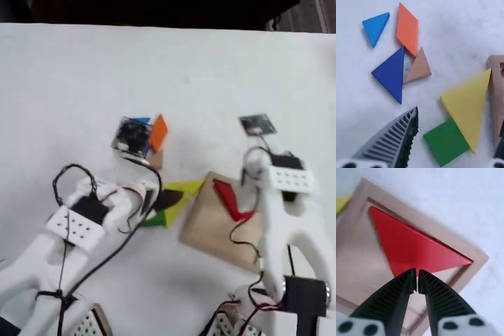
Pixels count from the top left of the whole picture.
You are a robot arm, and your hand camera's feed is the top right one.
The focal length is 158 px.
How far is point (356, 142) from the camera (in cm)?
16.2
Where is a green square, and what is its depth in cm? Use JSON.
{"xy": [446, 141], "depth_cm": 16.4}
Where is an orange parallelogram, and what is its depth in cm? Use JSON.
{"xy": [408, 29], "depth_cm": 18.5}
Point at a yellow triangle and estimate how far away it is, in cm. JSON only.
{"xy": [469, 101], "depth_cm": 17.7}
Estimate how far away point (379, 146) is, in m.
0.087
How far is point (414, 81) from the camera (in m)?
0.180
